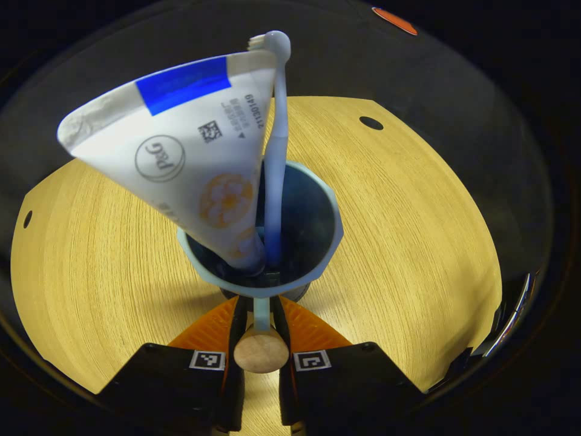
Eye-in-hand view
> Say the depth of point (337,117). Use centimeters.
36.7 centimeters
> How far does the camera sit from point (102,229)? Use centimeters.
18.7 centimeters
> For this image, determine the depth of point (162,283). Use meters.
0.174 meters
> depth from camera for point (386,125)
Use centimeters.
38.8 centimeters
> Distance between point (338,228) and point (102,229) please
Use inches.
12.6 inches
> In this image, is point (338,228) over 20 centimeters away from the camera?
no
